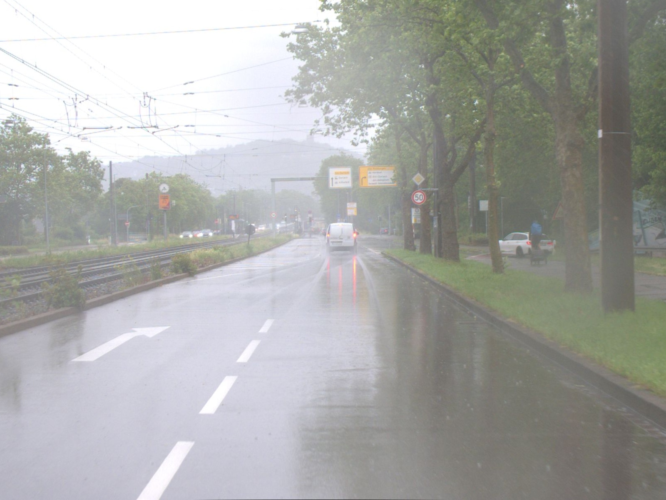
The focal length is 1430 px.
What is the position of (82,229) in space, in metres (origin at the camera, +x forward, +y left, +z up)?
(18.79, 3.31, 0.27)

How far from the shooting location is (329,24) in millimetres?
63527

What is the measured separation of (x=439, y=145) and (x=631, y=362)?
4941 cm

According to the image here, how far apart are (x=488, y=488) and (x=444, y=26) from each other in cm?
3165

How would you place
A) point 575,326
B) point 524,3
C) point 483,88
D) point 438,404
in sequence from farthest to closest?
point 438,404 > point 483,88 > point 524,3 > point 575,326

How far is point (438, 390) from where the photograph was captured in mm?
59961

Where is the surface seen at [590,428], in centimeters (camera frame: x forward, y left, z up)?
(2655, -476, -329)

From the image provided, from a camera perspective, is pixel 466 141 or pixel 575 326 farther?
pixel 466 141

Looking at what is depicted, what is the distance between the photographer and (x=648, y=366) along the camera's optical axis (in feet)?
42.1

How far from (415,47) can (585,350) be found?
30337mm

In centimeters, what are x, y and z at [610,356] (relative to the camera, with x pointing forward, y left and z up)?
(1437, -278, -106)

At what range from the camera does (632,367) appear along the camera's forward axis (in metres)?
13.2

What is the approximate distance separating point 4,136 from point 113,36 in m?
1.93

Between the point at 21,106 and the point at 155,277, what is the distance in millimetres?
16070

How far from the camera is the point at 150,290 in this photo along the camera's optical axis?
32.1 meters

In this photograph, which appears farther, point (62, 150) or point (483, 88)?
point (483, 88)

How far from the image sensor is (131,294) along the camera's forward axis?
96.8 ft

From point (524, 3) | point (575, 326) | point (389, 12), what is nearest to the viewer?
point (575, 326)

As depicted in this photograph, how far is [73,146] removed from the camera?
18.9 metres

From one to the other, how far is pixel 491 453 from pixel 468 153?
139ft

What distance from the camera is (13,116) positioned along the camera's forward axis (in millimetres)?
18559

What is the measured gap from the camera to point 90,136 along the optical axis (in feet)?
62.4
